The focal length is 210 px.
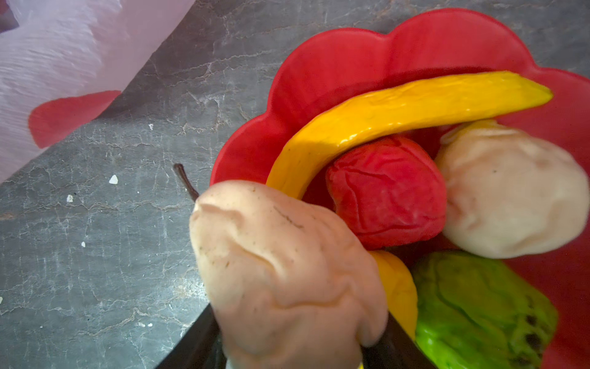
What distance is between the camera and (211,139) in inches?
7.44

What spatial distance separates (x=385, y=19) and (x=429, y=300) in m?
0.205

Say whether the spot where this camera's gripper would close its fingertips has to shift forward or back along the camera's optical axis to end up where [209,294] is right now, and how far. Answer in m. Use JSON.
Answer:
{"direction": "back", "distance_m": 0.021}

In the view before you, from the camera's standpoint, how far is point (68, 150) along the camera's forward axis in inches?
7.95

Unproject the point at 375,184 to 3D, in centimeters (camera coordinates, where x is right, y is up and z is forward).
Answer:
(4.5, -0.2, 11.2)

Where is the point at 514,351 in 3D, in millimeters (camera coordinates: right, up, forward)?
(102, -74, 94)

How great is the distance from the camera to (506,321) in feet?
0.320

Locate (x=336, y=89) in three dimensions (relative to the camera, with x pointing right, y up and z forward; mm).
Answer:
(33, 61, 150)

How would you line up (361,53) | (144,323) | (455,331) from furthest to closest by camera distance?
1. (144,323)
2. (361,53)
3. (455,331)

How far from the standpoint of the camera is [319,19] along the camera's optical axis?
0.186 metres

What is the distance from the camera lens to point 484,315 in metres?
0.101

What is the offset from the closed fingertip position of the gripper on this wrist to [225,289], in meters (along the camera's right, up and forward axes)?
(-0.021, 0.016, -0.025)

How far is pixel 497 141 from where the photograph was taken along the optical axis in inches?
4.47

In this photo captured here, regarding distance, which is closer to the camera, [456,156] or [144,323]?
[456,156]

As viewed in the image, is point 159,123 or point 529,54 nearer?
point 529,54

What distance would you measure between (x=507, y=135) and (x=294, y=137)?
0.120 m

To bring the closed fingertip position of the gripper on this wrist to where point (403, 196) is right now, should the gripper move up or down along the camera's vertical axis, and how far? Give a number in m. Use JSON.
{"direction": "up", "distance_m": 0.042}

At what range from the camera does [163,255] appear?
187mm

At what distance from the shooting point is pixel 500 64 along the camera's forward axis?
127 mm

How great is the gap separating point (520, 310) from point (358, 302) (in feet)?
0.306

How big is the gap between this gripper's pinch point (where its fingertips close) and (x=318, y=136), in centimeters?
8.5

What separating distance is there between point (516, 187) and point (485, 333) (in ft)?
0.224

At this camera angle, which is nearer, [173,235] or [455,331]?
[455,331]

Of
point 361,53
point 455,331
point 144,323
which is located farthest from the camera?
point 144,323

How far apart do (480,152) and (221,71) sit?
0.664 feet

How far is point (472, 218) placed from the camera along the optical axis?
11.3 centimetres

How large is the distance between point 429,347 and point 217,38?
0.268m
